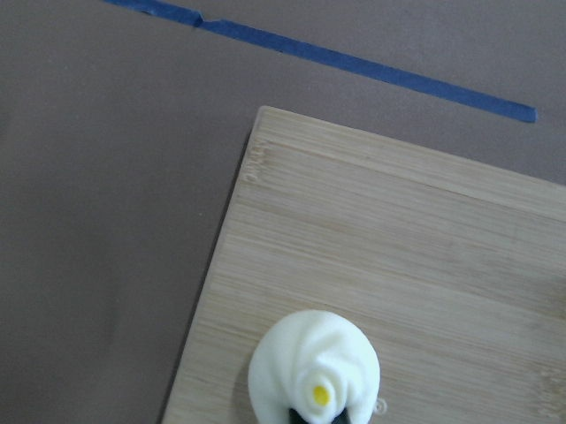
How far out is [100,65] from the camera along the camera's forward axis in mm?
222

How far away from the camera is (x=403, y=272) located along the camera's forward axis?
0.191 m

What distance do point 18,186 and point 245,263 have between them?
122mm

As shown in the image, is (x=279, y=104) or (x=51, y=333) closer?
(x=51, y=333)

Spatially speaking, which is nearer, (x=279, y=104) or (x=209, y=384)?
(x=209, y=384)

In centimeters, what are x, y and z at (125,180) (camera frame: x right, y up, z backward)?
(-8.1, 1.5, -20.9)

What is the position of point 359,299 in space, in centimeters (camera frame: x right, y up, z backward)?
(3.4, -4.1, -18.7)

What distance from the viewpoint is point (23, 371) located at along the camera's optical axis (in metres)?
0.186

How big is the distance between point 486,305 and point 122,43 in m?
0.231

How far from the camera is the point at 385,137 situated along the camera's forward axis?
0.206m

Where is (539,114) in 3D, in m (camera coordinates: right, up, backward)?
(0.145, 0.055, -0.231)

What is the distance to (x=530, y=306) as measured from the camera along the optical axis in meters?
0.191

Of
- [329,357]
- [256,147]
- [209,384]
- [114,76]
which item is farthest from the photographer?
[114,76]

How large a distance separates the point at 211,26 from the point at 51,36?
0.087 m

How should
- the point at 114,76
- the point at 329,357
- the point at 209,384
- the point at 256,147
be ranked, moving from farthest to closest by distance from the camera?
the point at 114,76 → the point at 256,147 → the point at 209,384 → the point at 329,357

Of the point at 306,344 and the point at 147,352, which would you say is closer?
the point at 306,344

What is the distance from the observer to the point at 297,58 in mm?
230

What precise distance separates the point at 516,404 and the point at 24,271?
235 millimetres

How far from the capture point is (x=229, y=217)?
7.57 inches

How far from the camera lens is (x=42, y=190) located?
0.673 ft

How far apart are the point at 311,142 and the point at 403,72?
7.6 centimetres

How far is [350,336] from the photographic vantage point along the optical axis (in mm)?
161
